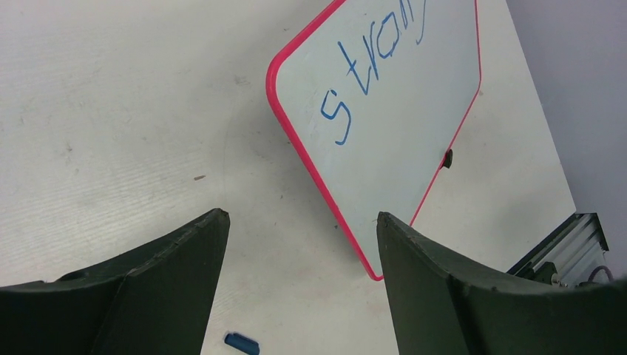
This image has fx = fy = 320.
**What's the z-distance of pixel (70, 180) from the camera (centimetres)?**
The camera is 30.9 cm from pixel (70, 180).

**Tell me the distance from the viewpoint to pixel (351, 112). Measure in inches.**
Roughly 11.3 in from the viewpoint.

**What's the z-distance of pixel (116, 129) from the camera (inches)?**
Depth: 13.0 in.

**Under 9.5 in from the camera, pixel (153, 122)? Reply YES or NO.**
NO

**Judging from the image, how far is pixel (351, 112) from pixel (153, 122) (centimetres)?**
roughly 21.6 cm

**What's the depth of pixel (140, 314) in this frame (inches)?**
Estimated at 3.0 in.

